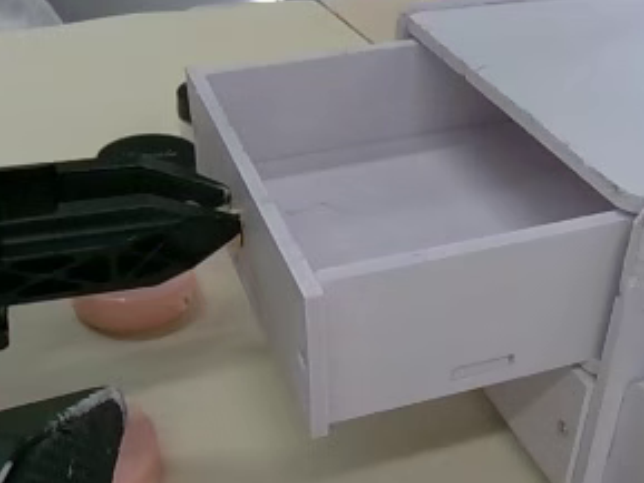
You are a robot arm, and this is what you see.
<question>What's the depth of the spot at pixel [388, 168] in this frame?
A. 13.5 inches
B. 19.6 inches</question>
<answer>A</answer>
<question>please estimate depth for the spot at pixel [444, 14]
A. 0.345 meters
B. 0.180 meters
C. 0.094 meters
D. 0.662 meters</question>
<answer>A</answer>
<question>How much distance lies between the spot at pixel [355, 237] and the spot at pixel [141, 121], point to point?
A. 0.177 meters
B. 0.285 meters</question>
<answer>B</answer>
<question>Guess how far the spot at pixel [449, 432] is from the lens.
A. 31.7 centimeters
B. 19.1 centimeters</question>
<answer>A</answer>
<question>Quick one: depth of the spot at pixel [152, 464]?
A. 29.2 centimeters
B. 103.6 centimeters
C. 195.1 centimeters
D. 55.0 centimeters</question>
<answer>A</answer>
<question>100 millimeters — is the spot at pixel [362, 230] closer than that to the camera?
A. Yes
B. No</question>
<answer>B</answer>
